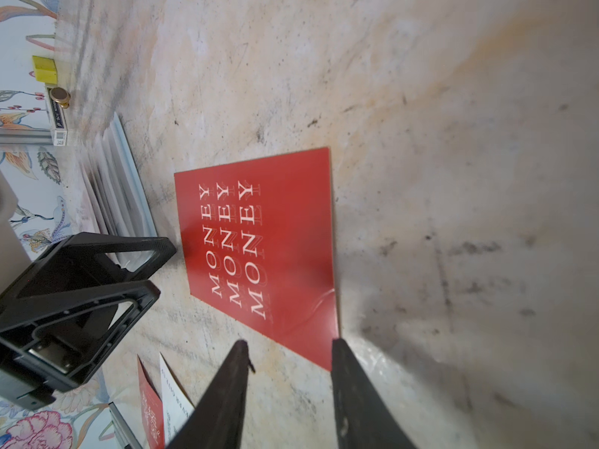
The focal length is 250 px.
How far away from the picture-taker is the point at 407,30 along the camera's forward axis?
0.245 feet

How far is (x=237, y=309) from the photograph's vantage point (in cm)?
16.1

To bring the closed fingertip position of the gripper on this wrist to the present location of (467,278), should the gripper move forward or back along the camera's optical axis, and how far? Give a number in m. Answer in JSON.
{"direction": "back", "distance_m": 0.021}

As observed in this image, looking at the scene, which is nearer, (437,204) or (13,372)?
(437,204)

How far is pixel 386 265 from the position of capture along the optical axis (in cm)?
9.2

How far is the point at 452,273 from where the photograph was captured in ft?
0.258

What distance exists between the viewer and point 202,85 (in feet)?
0.484

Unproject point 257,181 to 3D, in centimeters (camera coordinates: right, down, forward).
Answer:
(-2.2, -2.1, 12.8)

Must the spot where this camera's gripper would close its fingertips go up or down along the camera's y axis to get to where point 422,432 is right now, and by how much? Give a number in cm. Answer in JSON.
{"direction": "down", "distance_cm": 2.2}

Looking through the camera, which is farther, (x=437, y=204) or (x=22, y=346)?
(x=22, y=346)

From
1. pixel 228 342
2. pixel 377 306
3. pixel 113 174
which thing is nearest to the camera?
pixel 377 306

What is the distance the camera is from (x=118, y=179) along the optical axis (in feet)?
0.840

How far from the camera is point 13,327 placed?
0.134 m

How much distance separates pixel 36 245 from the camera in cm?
65.2

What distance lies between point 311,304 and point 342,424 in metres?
0.043

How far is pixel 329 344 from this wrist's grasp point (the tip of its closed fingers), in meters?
0.025

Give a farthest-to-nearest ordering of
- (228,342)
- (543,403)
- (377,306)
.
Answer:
(228,342) > (377,306) > (543,403)

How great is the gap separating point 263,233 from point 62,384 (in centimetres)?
16.3

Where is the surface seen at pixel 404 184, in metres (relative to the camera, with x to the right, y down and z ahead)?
(0.034, -0.012, 0.083)

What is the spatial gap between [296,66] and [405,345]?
0.108 meters

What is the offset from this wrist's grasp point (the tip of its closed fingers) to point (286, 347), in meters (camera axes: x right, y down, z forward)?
(-0.004, 0.014, 0.039)

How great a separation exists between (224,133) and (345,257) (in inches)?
3.73

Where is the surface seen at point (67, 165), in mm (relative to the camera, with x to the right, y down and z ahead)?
(-523, -123, 537)

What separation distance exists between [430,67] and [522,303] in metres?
0.065

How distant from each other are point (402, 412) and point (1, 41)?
0.718 m

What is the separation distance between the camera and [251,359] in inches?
6.29

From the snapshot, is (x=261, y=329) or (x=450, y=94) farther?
(x=261, y=329)
